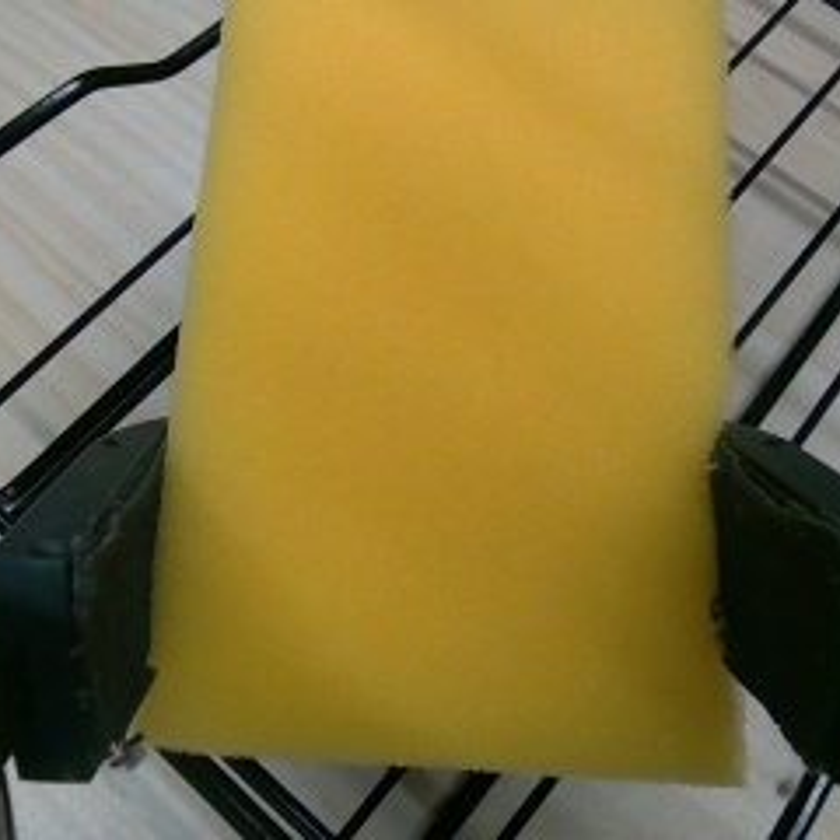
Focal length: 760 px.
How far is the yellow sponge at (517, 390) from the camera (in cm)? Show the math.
Physical size ≈ 6.7 cm
Opposite edges: (176, 390), (722, 390)
Size in the image = 722 − 176 = 546 px
Depth = focal length × physical size / size in the image = 760 × 6.7 / 546 = 9.3 cm
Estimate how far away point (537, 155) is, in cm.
9.5
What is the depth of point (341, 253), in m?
0.094
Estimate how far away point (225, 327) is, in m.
0.093
